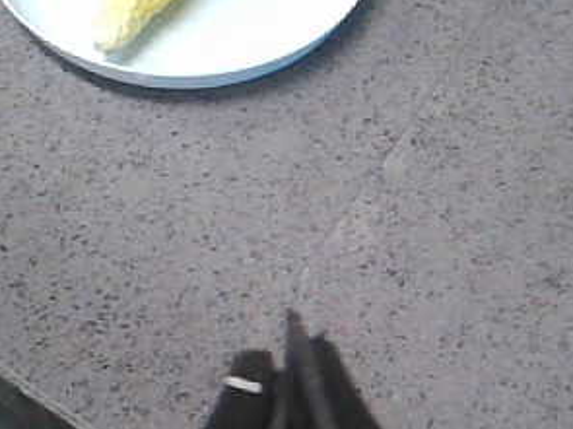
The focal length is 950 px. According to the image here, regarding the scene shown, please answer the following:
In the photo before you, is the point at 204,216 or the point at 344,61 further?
the point at 344,61

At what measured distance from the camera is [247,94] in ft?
1.373

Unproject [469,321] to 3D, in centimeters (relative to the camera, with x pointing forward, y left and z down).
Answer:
(36.5, -6.9, 4.0)

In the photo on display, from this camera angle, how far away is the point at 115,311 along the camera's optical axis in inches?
13.96

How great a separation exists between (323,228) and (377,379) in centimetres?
6.6

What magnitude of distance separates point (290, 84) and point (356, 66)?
3.3 centimetres

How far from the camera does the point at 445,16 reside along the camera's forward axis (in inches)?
17.83

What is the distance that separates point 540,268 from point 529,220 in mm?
22

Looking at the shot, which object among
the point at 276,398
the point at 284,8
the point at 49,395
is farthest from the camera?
the point at 284,8

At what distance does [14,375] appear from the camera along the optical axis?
0.336m

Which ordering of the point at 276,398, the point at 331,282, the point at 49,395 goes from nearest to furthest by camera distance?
the point at 276,398 < the point at 49,395 < the point at 331,282

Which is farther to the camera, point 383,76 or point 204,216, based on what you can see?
point 383,76

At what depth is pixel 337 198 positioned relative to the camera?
1.284 feet

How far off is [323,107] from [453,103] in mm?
58

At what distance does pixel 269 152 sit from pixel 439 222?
0.077m

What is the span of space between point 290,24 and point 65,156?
0.400 ft

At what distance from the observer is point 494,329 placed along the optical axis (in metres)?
0.364

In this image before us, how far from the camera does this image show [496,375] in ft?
1.162

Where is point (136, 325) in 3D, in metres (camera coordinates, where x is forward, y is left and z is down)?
(0.352, 0.055, 0.040)

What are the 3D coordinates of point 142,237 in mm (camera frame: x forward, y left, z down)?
(374, 56, 9)

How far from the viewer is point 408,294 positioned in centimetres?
37.0

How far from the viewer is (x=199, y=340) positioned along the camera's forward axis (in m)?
0.351

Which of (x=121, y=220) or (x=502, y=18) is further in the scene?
(x=502, y=18)
